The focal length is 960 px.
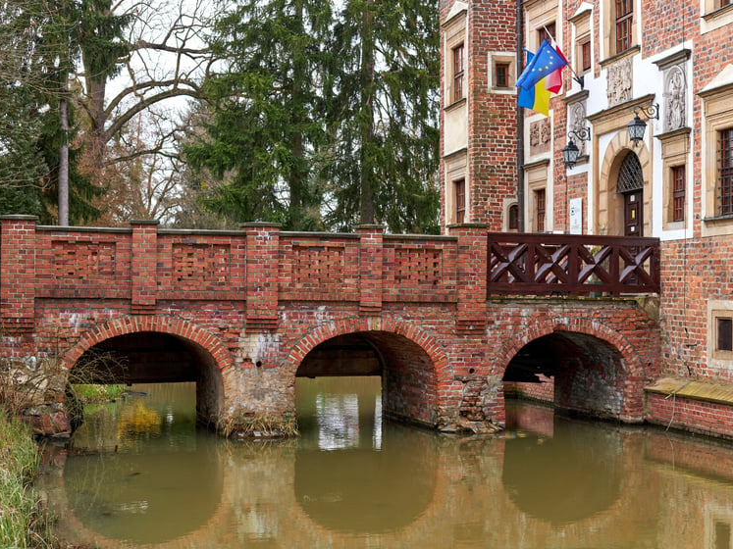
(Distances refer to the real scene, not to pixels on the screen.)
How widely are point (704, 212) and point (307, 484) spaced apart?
8.31m

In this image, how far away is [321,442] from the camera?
630 inches

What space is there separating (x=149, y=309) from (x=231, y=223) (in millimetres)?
17072

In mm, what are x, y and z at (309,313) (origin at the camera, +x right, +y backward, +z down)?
(-946, -15916, 644)

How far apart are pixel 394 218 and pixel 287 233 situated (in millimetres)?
13627

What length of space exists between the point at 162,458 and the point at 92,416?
16.4 ft

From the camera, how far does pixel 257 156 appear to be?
26933 mm

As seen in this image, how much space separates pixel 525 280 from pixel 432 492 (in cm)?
559

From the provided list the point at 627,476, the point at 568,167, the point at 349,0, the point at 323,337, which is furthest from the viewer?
the point at 349,0

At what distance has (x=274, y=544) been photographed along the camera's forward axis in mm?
9892

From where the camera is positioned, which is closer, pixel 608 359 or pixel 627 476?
pixel 627 476

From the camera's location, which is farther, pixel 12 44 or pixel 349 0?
pixel 349 0

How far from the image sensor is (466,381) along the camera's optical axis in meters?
16.5

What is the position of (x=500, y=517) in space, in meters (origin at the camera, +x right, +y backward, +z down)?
(1.56, -11.10, 2.81)

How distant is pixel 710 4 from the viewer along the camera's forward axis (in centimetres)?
1612

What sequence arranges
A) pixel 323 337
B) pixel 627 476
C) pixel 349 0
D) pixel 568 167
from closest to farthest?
pixel 627 476
pixel 323 337
pixel 568 167
pixel 349 0

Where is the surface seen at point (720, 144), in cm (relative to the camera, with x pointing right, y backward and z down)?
(593, -1607, -218)

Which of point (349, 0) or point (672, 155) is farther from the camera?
point (349, 0)

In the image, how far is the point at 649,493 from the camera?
481 inches

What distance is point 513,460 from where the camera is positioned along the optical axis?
14562 mm

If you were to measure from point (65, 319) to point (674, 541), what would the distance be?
957cm

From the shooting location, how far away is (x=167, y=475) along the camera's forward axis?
13.2m

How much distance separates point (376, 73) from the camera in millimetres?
28378
